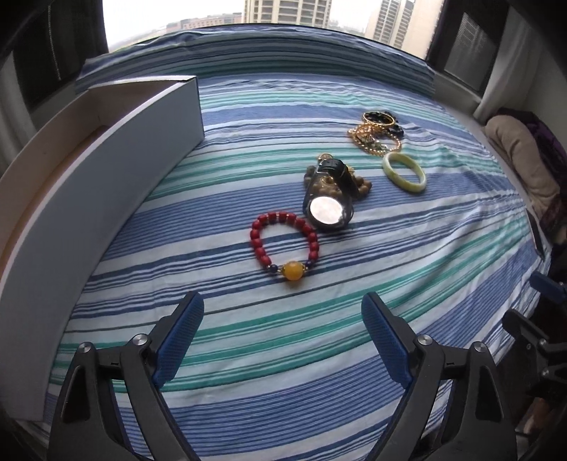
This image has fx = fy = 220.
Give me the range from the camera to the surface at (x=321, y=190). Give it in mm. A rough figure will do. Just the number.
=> 242
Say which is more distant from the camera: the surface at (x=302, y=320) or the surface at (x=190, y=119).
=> surface at (x=190, y=119)
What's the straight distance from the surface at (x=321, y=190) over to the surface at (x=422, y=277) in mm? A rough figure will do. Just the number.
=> 152
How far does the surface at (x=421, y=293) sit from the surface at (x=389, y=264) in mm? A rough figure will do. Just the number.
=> 51
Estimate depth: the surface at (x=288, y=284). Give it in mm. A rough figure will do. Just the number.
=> 191
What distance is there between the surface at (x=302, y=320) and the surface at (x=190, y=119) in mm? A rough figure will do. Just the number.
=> 264
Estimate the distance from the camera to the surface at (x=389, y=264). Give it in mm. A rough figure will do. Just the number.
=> 210
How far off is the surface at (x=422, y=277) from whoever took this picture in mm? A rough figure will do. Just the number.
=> 201
